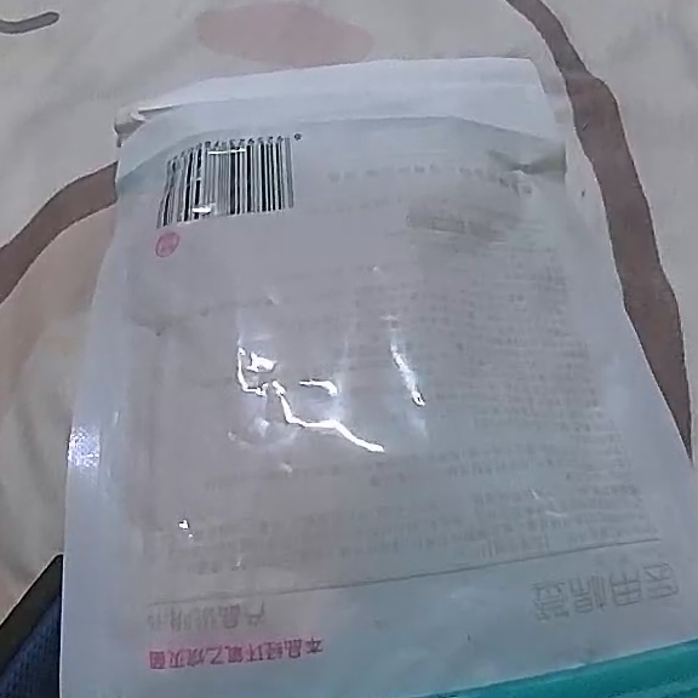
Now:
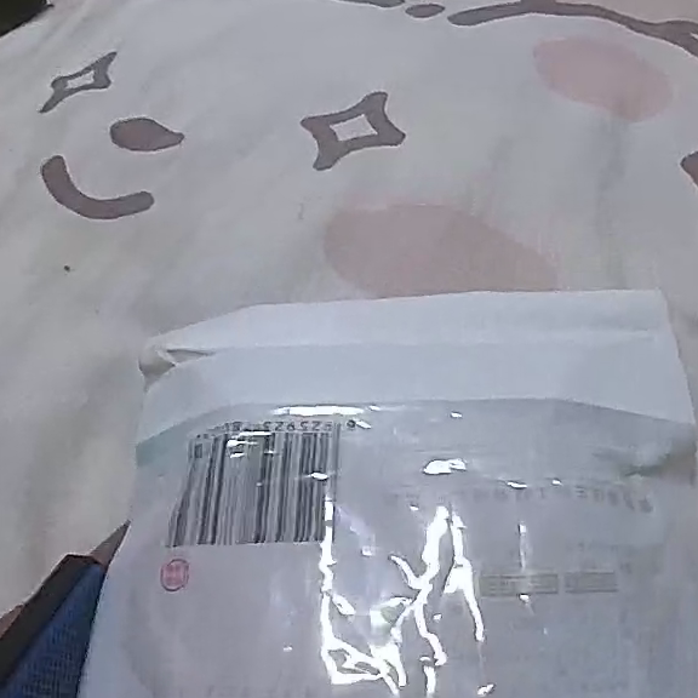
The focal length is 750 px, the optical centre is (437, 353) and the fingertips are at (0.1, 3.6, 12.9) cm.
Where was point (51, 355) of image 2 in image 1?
out of view
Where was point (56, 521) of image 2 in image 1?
out of view
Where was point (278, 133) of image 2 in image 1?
out of view
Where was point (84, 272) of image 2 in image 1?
[6, 64]
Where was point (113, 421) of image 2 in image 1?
[37, 148]
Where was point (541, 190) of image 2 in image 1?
out of view
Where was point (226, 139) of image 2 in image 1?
out of view
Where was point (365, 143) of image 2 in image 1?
out of view
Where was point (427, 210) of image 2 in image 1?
[276, 6]
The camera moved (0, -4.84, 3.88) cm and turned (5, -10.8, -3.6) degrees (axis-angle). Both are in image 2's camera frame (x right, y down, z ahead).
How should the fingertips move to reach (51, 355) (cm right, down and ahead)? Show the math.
Match in image 1: out of view, so can't triangulate
Depth by eye: about 13.3 cm
Right of the camera: about -7.6 cm
Down from the camera: about 0.0 cm
Offset = (right, down, depth) - fingertips = (-7.6, 0.0, 13.3) - (0.1, 3.6, 12.9) = (-7.7, -3.6, 0.4) cm
Between the fingers? no
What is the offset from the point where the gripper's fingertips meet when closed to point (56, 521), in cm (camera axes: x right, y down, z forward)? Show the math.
Match in image 1: out of view, so can't triangulate
Depth by eye: about 11.0 cm
Right of the camera: about -6.3 cm
Down from the camera: about 2.8 cm
Offset = (right, down, depth) - fingertips = (-6.3, 2.8, 11.0) - (0.1, 3.6, 12.9) = (-6.4, -0.8, -1.9) cm
Between the fingers? no
